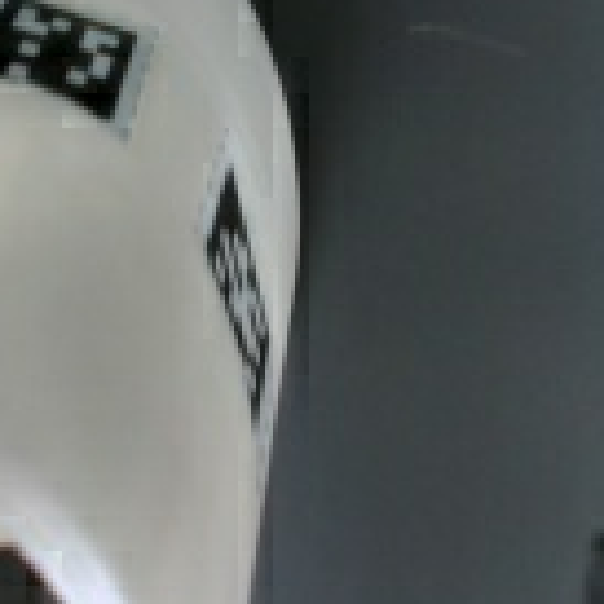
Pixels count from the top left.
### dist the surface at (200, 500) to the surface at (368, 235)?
roughly 9.0 cm

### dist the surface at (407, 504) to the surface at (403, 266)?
roughly 3.7 cm

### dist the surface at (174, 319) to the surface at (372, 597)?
roughly 11.7 cm

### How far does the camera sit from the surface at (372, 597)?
roughly 18.8 cm

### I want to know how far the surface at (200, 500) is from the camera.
roughly 8.1 cm

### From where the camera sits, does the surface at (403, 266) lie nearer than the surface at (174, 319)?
no

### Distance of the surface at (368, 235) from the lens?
roughly 16.4 cm

